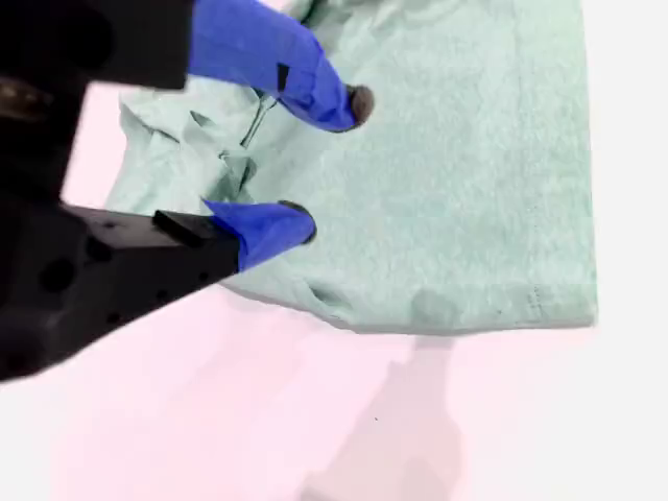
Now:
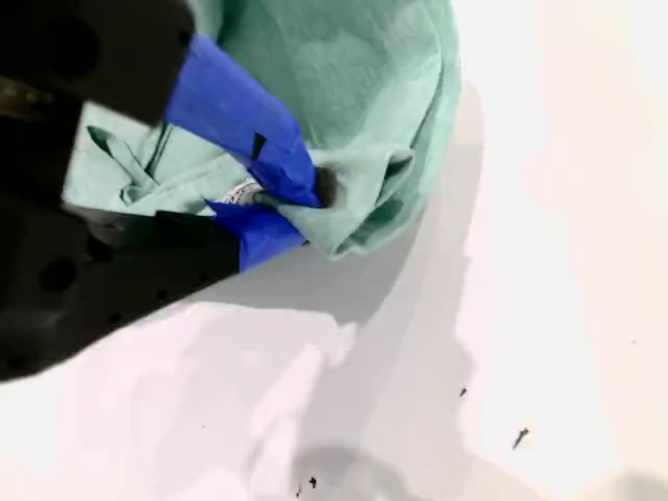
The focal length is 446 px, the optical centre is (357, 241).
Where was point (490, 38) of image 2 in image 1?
out of view
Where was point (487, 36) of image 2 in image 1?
out of view
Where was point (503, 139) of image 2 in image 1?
out of view
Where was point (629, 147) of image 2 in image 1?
out of view
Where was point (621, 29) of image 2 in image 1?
out of view
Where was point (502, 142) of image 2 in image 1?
out of view
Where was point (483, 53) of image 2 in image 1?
out of view
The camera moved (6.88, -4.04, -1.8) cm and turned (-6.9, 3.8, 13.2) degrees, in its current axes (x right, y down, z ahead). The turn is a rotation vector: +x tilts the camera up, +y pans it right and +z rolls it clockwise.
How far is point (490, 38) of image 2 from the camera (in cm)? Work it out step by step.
In image 1: out of view, so can't triangulate
Depth by eye ≈ 14.5 cm
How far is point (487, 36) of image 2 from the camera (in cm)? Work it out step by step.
In image 1: out of view, so can't triangulate
Depth by eye ≈ 14.6 cm
